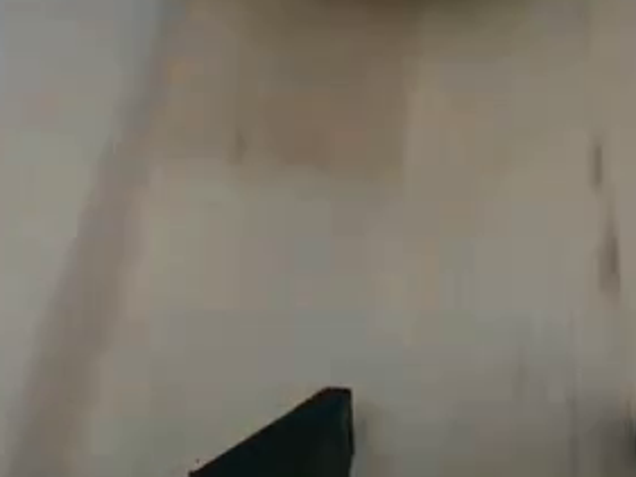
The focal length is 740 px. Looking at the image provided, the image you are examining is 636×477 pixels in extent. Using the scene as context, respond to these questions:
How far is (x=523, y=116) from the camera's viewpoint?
13.0 centimetres

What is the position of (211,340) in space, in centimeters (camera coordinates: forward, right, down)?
(12.5, -1.7, 1.7)

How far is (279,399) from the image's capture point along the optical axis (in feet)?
0.394

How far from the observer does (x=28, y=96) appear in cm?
14.5

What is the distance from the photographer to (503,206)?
4.93 inches

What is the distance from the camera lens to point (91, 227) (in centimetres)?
13.5

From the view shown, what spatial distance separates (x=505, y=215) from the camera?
12.5cm

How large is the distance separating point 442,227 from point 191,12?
0.211ft

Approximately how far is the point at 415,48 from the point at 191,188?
0.159 feet

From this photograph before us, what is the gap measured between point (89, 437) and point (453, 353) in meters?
0.061

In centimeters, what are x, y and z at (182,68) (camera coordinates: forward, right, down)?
(14.2, -2.5, -3.1)

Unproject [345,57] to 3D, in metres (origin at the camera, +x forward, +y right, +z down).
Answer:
(0.139, 0.006, -0.033)

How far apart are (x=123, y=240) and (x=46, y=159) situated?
0.022 meters

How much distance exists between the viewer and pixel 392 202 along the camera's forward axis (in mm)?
128

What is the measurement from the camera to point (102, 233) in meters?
0.134

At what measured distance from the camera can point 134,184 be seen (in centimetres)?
13.6

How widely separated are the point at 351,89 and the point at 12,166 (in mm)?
63

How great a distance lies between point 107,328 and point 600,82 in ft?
0.320
